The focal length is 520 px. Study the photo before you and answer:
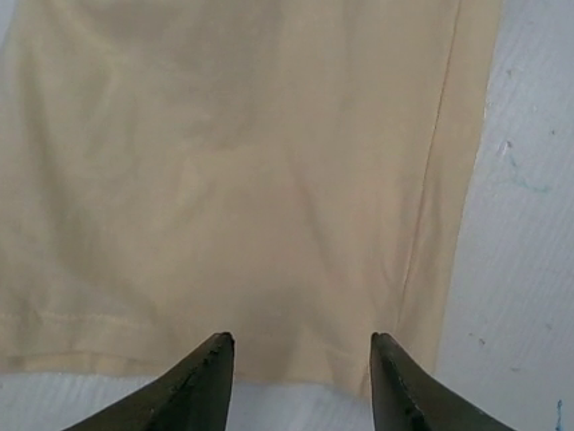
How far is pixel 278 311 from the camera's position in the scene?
20.8 cm

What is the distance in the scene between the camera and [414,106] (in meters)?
0.212

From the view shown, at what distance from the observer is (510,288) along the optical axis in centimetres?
21.6

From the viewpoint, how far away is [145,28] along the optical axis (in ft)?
0.669

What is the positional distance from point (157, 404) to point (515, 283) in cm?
17.4

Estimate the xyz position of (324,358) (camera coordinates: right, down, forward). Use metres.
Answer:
(0.015, 0.058, 0.209)

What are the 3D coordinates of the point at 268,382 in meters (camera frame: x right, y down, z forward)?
(-0.007, 0.067, 0.208)

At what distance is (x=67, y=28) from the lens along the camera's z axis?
0.662 ft

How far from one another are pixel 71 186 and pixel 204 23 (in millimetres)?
79

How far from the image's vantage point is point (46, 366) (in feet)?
0.661

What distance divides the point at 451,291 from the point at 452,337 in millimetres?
20

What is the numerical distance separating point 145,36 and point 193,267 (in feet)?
0.288

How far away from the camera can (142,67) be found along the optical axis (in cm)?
20.4

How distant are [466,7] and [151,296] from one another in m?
0.171

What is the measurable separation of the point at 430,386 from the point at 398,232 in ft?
0.384

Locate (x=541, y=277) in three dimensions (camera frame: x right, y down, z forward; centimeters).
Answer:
(11.1, 2.7, 21.7)

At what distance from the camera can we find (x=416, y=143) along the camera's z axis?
212mm

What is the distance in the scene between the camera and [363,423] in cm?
21.2
